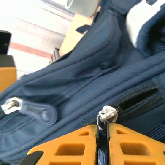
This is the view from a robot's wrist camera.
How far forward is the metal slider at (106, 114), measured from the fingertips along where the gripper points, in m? 0.008 meters
